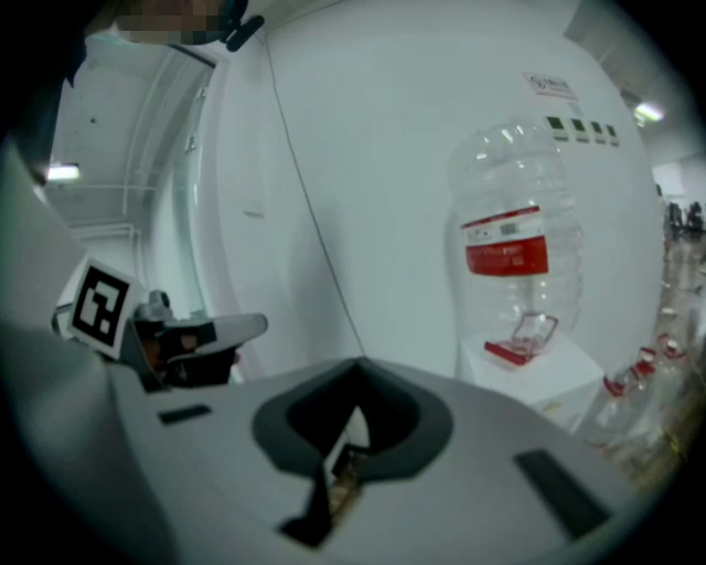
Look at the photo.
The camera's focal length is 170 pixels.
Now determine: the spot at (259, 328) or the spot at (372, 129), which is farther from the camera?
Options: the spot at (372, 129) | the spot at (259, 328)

the spot at (372, 129)

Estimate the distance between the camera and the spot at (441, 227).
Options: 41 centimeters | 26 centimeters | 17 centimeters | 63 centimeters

41 centimeters

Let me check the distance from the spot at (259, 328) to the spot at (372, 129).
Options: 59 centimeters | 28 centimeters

59 centimeters

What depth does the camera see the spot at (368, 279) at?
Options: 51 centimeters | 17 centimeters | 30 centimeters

51 centimeters

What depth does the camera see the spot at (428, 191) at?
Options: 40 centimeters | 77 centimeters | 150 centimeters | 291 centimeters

40 centimeters

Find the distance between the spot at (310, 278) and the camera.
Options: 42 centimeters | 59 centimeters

59 centimeters

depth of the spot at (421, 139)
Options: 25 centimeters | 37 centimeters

37 centimeters

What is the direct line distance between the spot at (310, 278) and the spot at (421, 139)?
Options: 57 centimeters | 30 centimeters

57 centimeters

